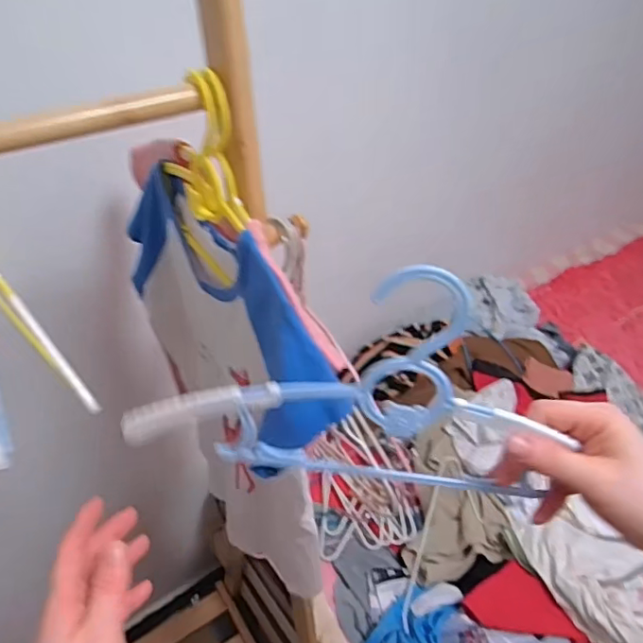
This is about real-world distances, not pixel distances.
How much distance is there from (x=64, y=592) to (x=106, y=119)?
30.3cm

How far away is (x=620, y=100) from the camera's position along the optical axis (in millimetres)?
1718

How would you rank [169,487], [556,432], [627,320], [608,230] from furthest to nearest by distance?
[608,230] > [627,320] > [169,487] > [556,432]

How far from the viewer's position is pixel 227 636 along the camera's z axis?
126.8 cm

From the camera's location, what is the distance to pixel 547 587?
90.0cm

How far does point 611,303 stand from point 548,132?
2.054ft

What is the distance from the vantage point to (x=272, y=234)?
19.32 inches

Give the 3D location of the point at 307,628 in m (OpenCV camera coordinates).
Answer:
(-0.021, 0.464, 0.851)

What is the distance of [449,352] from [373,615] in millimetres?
588

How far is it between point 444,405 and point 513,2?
1.702m

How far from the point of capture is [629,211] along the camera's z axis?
1.885 metres

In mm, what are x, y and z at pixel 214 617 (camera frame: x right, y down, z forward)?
(-244, 675, 1282)

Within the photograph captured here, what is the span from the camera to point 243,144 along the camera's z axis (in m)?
0.424

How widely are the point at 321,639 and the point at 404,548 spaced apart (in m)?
0.214

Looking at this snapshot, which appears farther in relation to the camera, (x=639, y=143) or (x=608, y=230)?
(x=608, y=230)

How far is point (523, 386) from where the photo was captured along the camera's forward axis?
4.234 ft

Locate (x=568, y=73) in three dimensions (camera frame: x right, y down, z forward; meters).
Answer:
(0.744, -0.747, 1.693)

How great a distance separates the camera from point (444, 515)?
42.19 inches

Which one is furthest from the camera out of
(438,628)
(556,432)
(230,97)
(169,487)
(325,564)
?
(169,487)

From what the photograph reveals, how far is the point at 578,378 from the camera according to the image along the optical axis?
4.341 ft

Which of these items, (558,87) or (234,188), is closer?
(234,188)

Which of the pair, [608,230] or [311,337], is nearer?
[311,337]
